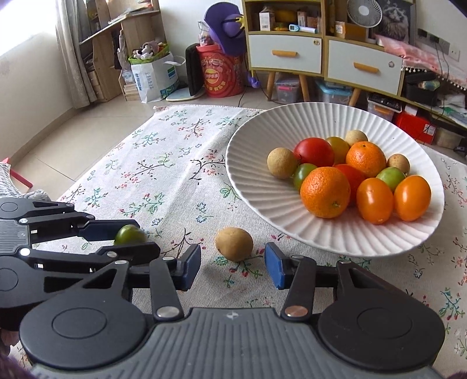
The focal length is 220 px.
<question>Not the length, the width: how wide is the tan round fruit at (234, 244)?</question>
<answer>About 28 millimetres across.</answer>
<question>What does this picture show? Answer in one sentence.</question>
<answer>Black gripper parts reach over a speckled grey surface where a small tan round item sits beside a white bowl of colourful round produce.</answer>
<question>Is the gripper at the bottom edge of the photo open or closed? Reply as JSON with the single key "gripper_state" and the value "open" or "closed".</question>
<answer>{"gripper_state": "open"}</answer>
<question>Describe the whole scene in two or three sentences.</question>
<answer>A white bowl holding orange, red, green and tan round items rests on a speckled grey surface, with one tan round item lying outside it. Black gripper parts come in from the left and the bottom, and a small green item is by the ones on the left. Behind the surface are a light floor, wooden furniture with drawers, and assorted containers, with part of a person in jeans at the upper left.</answer>
